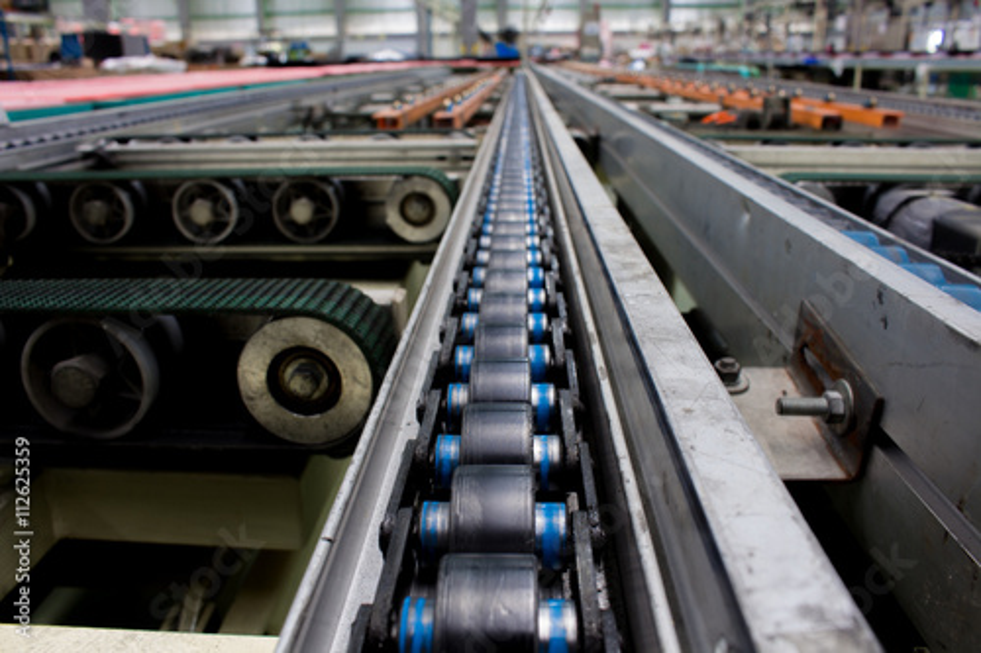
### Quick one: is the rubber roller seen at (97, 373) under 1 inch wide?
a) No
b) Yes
a

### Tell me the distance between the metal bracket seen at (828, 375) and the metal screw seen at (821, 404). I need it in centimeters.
3.2 centimeters

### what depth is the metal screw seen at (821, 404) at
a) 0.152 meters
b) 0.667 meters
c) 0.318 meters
c

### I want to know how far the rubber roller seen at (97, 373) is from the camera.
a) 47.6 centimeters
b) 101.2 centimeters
a

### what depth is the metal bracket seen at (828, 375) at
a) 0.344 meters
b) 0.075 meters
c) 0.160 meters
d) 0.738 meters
a

